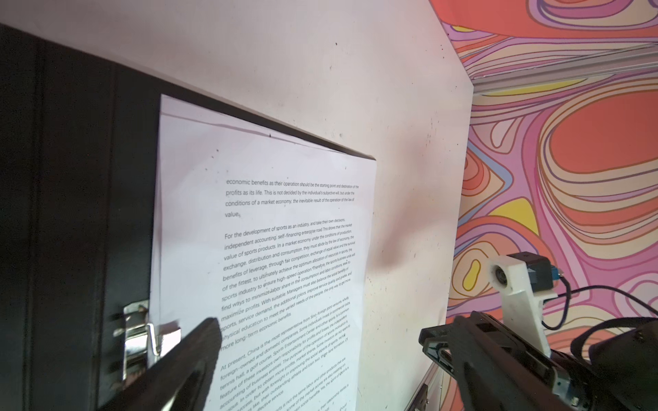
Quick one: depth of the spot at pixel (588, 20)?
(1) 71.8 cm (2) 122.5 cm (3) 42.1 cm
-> 3
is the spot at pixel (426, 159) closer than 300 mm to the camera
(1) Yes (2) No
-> 2
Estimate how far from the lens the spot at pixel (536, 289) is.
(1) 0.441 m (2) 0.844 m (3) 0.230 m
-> 3
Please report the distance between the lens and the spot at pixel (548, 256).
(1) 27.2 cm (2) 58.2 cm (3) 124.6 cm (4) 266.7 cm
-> 2
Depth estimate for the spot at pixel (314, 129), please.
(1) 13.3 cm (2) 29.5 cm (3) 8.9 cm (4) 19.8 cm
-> 4
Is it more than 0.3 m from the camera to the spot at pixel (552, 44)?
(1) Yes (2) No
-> 1
